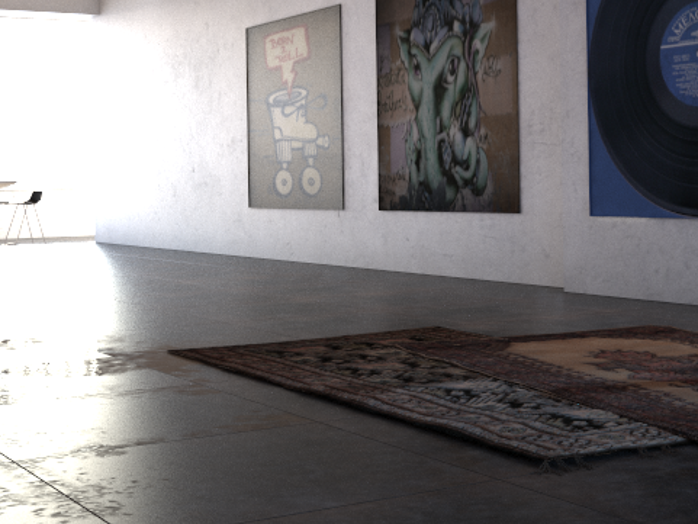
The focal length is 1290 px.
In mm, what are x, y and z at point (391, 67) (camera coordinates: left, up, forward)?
(-405, 1873, 12273)

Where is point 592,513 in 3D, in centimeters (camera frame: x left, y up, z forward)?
(-64, -65, 337)

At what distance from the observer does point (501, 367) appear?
577 cm

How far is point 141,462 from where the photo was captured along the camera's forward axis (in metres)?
4.13

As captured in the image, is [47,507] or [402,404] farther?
[402,404]

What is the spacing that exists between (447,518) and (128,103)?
15.9 metres

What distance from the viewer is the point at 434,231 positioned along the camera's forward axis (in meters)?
11.8

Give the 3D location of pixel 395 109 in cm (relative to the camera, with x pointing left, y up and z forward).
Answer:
(-45, 146, 1224)

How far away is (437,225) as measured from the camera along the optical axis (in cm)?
1171

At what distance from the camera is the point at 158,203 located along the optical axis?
17683 millimetres

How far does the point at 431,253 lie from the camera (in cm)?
1182

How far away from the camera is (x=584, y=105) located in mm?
9502

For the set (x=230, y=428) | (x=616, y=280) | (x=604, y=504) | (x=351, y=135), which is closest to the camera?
(x=604, y=504)

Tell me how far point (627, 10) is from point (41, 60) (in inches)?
595

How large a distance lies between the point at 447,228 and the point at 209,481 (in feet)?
25.9

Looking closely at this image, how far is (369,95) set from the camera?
12664 millimetres

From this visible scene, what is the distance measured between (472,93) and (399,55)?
126 centimetres

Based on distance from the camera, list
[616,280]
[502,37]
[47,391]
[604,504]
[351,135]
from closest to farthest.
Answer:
[604,504] → [47,391] → [616,280] → [502,37] → [351,135]

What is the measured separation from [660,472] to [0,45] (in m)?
19.7

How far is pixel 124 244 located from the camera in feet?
62.2

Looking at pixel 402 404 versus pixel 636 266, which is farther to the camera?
pixel 636 266

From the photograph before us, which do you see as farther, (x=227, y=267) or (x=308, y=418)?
(x=227, y=267)

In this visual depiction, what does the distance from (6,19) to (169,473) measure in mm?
19227
